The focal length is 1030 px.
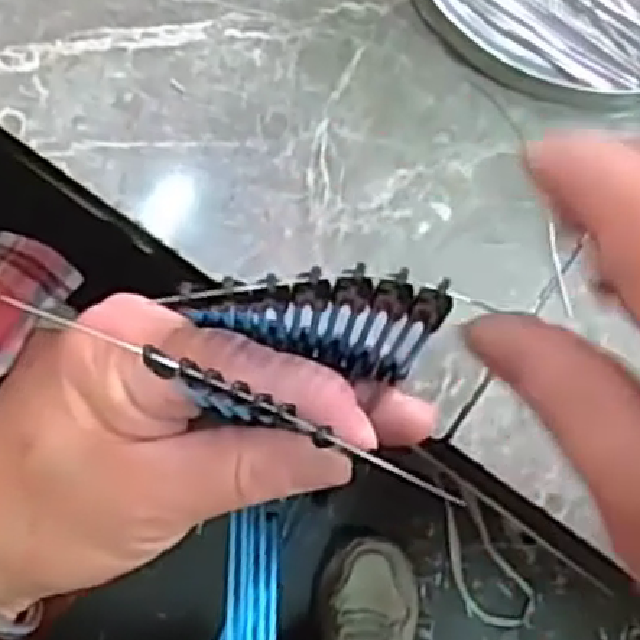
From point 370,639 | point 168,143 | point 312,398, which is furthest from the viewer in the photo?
point 370,639

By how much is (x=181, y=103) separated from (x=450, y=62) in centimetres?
10.1

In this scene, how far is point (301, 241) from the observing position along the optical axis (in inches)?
14.48

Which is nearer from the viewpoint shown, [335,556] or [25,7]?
[25,7]

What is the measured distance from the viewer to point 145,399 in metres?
0.25

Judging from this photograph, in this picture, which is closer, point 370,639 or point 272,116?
point 272,116

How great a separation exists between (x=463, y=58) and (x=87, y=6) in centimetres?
13.9

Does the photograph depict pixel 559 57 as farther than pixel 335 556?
No

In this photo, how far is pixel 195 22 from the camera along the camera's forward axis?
37.6cm

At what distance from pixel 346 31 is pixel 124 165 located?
9.5 centimetres

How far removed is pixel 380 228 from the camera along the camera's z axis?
1.216ft

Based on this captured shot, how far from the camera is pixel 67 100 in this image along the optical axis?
37.2cm

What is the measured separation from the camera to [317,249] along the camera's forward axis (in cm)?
36.8

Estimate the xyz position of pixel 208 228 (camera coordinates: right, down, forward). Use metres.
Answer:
(-0.039, -0.033, 0.368)

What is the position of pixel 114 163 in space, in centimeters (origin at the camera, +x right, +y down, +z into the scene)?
(-7.3, -5.6, 37.0)

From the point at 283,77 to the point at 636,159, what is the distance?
0.714 ft

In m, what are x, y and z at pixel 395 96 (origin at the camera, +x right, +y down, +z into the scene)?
(0.028, -0.083, 0.377)

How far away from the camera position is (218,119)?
372mm

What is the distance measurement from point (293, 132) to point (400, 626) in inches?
32.52

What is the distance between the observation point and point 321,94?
14.75 inches

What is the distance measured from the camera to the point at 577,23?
37.8 cm

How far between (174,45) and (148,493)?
185 millimetres

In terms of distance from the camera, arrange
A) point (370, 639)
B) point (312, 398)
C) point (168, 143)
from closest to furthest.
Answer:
point (312, 398), point (168, 143), point (370, 639)
